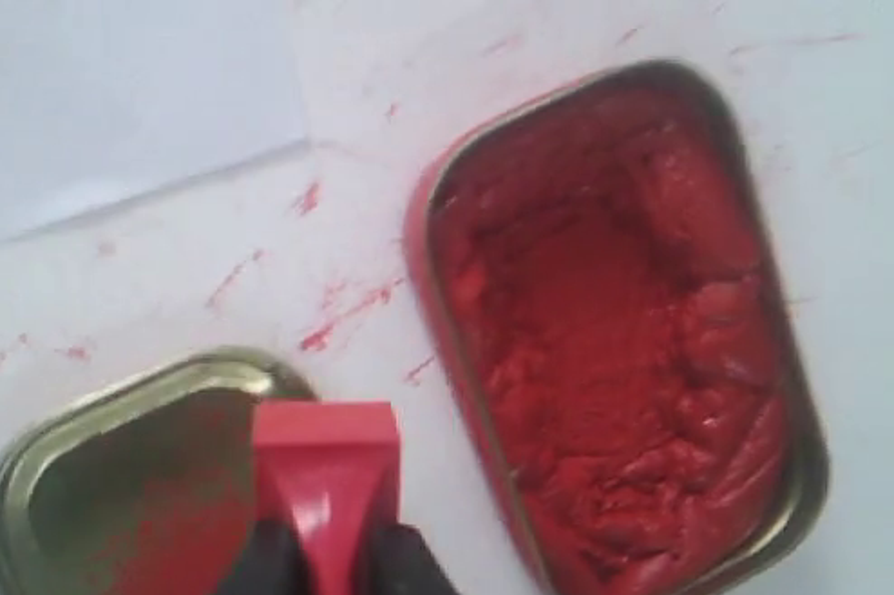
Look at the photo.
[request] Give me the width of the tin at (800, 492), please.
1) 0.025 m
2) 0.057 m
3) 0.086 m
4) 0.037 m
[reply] 3)
